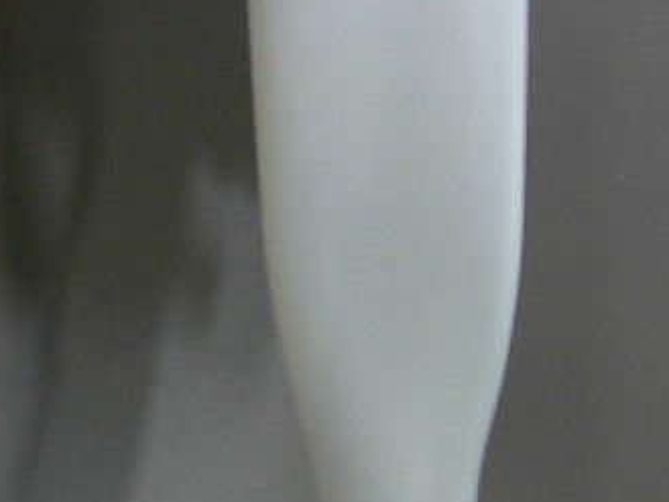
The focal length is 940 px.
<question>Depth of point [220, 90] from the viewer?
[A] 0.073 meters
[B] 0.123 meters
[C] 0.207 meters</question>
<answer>C</answer>
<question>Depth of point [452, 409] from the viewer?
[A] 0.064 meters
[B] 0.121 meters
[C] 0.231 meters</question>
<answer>B</answer>
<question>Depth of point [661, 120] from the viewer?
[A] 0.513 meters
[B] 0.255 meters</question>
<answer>B</answer>
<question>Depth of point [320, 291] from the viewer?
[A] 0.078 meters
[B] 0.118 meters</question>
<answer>B</answer>
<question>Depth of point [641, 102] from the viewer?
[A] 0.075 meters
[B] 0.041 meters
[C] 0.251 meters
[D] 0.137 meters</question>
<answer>C</answer>
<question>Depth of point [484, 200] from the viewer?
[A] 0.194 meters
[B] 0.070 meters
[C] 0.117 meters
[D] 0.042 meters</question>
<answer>C</answer>
